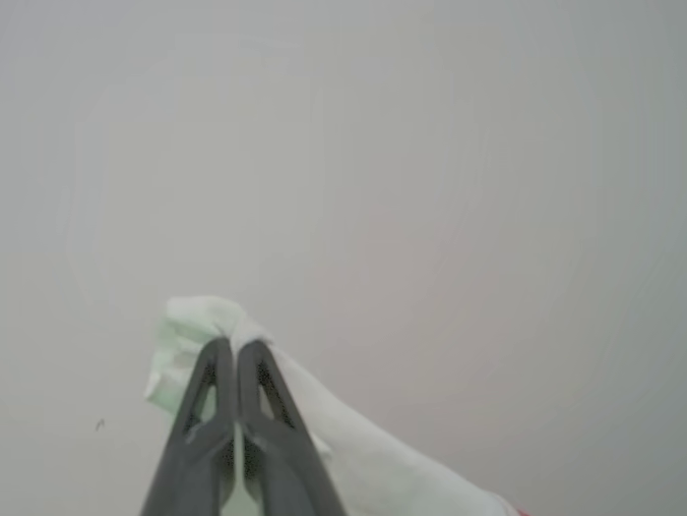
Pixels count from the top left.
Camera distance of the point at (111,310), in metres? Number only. 0.323
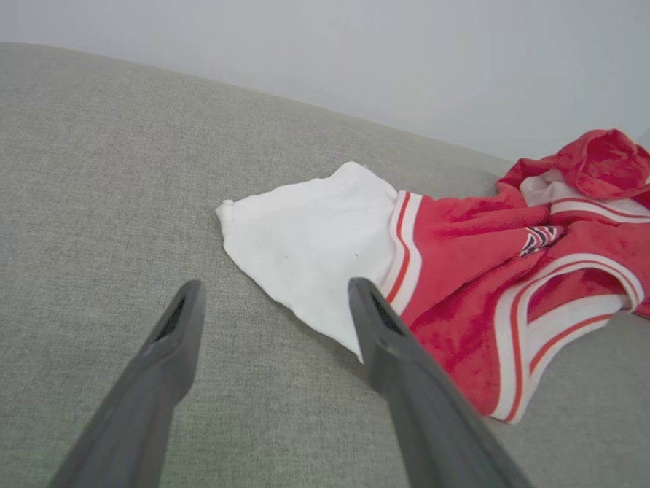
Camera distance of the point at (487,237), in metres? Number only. 0.254
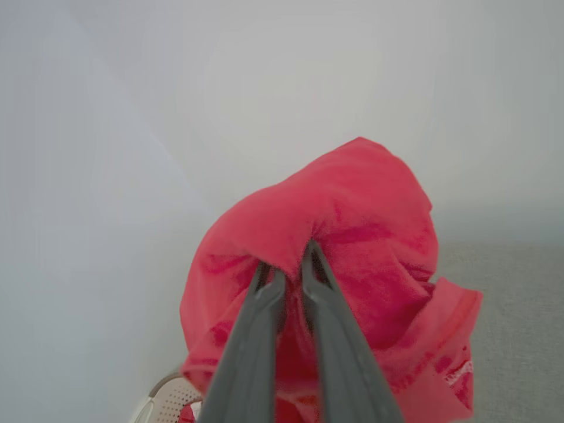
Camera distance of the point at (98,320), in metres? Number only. 0.535
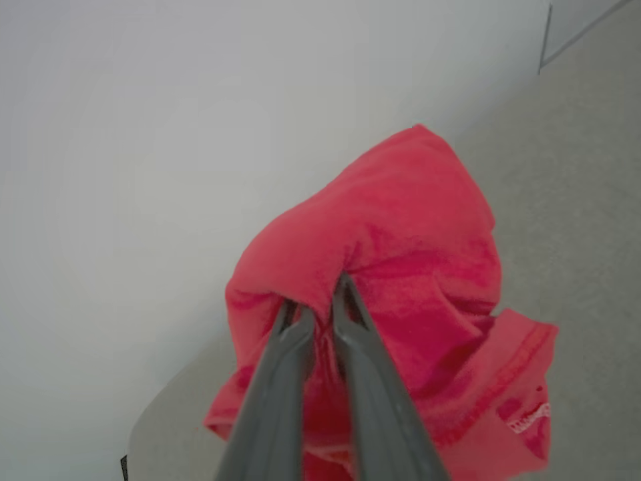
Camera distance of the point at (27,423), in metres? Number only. 0.543
